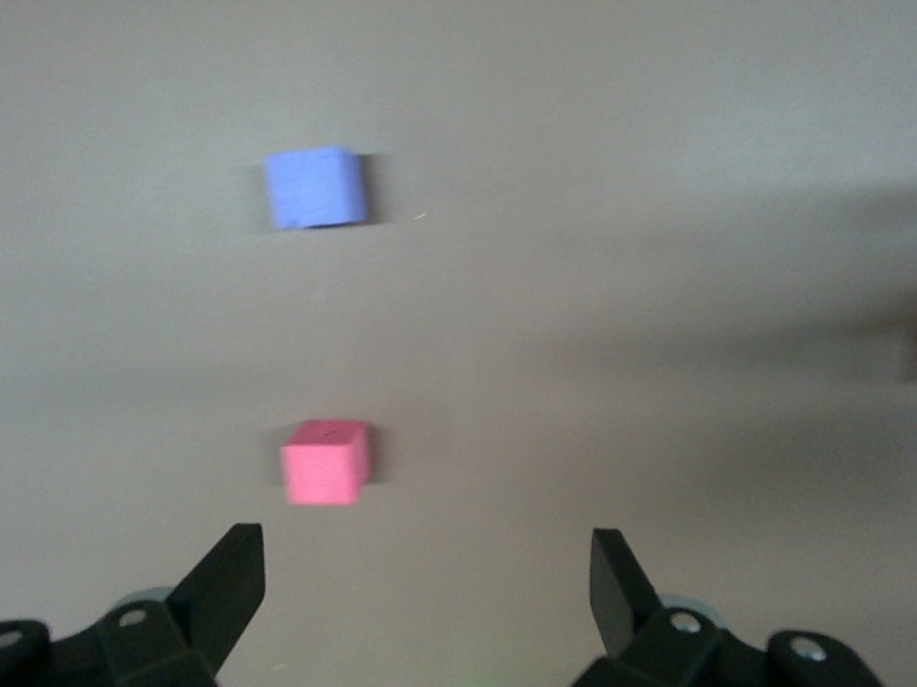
Measuring in pixels up from the bottom edge of the photo, is the pinkish-red cube at (325,454) at a greater height than the purple-blue cube at (317,182)? no
Using screen coordinates where y increases downward, is the dy needed to move a cursor from the purple-blue cube at (317,182) to the pinkish-red cube at (325,454) positive or negative? positive
Going to the purple-blue cube at (317,182) and then back again, does the gripper move leftward first, in the camera's view? yes
